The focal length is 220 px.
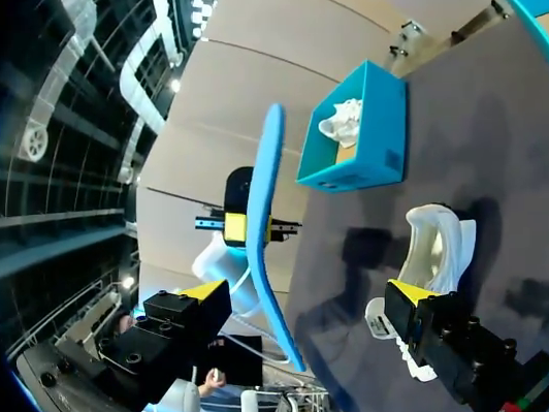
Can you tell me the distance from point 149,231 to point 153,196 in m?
0.34

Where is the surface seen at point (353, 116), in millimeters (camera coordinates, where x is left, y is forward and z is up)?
(-214, 543, 254)

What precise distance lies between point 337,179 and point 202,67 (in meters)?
1.76

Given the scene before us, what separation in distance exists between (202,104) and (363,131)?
1714mm

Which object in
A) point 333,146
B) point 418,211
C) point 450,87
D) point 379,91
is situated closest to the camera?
point 418,211

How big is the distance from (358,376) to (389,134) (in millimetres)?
595

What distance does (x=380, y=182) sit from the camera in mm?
492

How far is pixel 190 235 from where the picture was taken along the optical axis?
5.641 ft

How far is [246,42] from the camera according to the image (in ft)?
5.11

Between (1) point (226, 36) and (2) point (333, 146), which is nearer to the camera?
(2) point (333, 146)

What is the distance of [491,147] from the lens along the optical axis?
8.35 inches

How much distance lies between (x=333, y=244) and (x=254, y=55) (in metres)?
1.80

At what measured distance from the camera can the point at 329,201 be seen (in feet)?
2.57

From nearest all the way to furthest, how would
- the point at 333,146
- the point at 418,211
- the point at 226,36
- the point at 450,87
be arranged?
the point at 418,211 → the point at 450,87 → the point at 333,146 → the point at 226,36

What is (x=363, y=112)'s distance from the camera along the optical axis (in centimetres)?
41.1

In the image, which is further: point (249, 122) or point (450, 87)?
point (249, 122)

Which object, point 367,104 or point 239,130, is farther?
point 239,130

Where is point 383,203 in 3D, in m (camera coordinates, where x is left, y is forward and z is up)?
(-0.267, 0.489, 0.005)

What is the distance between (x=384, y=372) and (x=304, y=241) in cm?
65.1

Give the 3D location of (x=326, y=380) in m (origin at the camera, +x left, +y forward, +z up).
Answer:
(-0.134, 0.496, -0.539)

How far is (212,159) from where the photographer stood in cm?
173.9

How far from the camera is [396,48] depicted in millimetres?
1525

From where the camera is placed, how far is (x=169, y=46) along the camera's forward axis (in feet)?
14.95
